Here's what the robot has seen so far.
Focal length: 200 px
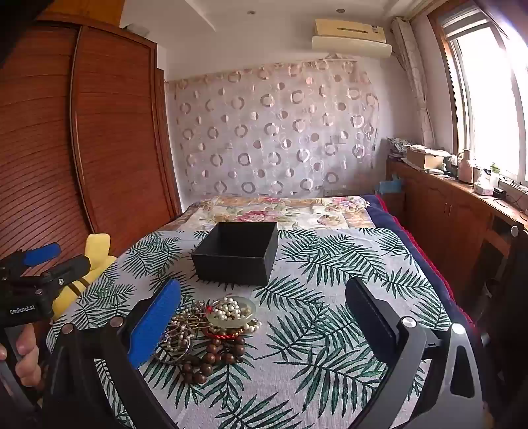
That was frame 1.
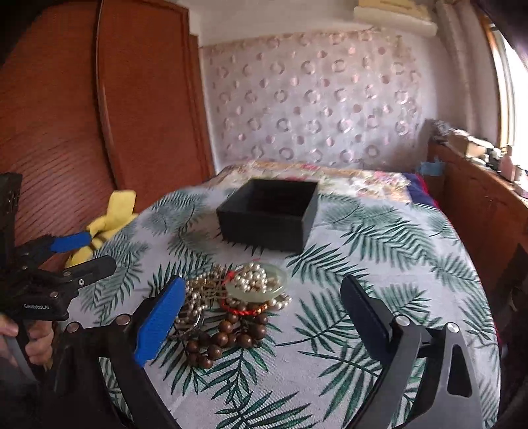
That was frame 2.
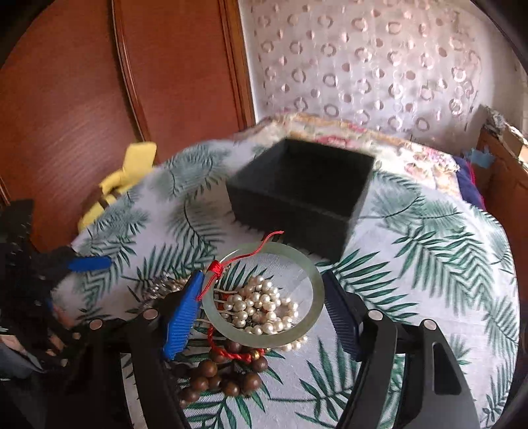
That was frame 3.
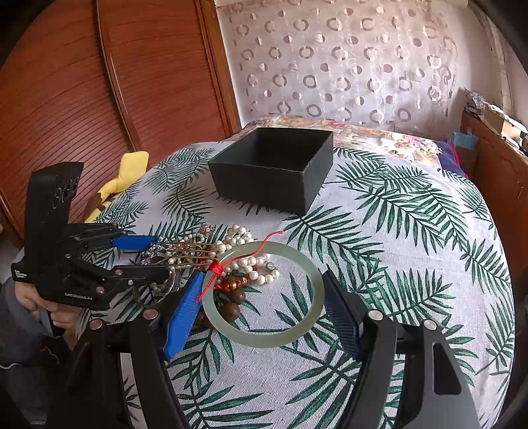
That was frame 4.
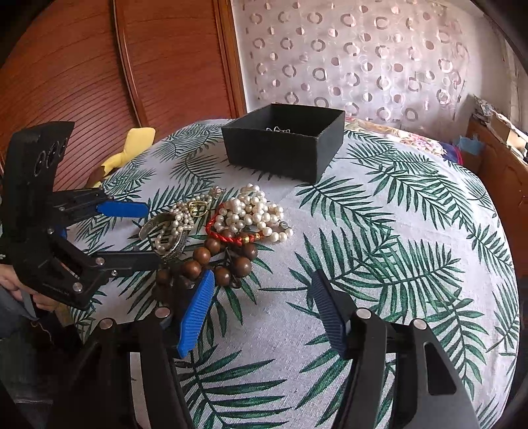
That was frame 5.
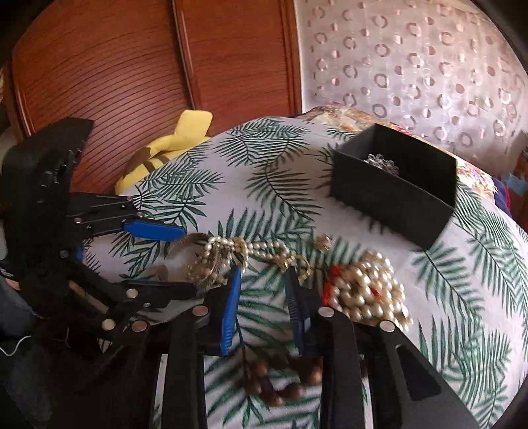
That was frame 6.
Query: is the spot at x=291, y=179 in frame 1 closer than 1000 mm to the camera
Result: no
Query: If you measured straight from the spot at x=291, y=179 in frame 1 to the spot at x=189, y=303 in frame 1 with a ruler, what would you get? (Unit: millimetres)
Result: roughly 2026 mm
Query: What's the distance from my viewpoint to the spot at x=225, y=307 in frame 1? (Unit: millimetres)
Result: roughly 258 mm
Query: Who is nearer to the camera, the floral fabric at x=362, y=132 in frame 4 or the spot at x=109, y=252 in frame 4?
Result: the spot at x=109, y=252 in frame 4
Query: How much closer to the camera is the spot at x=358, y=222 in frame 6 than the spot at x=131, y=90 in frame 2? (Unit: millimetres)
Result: 521 mm
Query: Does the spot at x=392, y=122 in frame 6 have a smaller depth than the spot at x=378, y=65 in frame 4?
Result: no
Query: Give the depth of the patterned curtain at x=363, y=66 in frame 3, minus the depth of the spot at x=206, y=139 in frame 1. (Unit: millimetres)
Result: -859 mm
